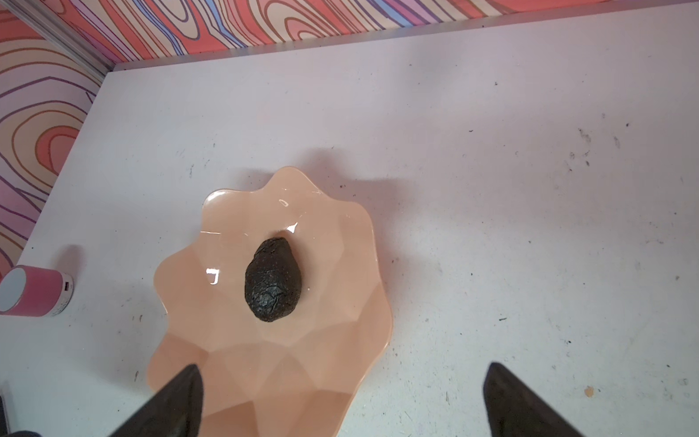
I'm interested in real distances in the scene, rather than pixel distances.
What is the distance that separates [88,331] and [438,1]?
2.128ft

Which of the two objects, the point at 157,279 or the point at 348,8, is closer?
the point at 157,279

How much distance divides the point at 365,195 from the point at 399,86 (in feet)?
0.504

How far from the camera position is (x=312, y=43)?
488 mm

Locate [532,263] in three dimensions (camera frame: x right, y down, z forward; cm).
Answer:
(17.5, 4.0, 29.3)

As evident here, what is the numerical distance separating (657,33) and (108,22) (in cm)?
83.0

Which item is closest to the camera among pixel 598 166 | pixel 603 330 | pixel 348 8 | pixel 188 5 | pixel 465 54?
pixel 603 330

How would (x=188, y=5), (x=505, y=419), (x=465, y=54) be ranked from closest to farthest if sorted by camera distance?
(x=505, y=419), (x=465, y=54), (x=188, y=5)

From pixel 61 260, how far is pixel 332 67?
0.514 m

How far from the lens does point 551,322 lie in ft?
0.898

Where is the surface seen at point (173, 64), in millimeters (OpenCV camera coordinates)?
(-335, -275, 550)

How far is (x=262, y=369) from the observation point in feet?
1.032

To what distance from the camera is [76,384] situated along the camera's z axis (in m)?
0.382

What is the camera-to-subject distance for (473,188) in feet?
1.083

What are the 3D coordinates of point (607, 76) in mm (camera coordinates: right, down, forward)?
(281, -145, 330)

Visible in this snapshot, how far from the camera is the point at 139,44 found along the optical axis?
0.574m

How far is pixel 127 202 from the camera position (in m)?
0.466

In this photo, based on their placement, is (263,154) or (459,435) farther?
(263,154)

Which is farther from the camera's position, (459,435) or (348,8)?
(348,8)

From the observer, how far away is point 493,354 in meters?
0.277

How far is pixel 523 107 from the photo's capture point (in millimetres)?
345

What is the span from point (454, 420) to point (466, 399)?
0.065ft

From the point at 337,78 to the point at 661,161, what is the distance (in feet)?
1.230
